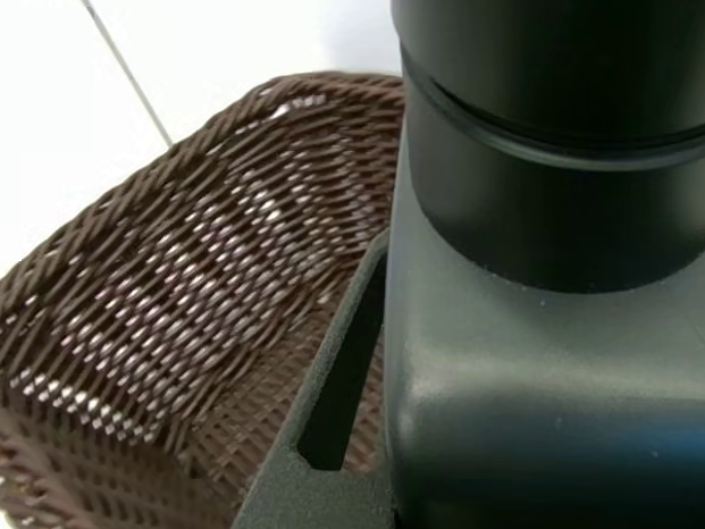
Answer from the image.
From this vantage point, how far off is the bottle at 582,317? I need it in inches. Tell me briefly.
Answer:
The bottle at 582,317 sits 2.5 in from the camera.
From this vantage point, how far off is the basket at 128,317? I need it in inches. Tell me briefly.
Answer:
The basket at 128,317 sits 12.5 in from the camera.
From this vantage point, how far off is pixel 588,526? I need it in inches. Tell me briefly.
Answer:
Pixel 588,526 sits 2.7 in from the camera.
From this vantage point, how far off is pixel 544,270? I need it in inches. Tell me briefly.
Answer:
Pixel 544,270 sits 2.5 in from the camera.
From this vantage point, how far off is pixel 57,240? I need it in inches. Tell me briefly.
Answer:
Pixel 57,240 sits 12.1 in from the camera.
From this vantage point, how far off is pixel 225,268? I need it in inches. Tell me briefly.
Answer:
Pixel 225,268 sits 13.3 in from the camera.
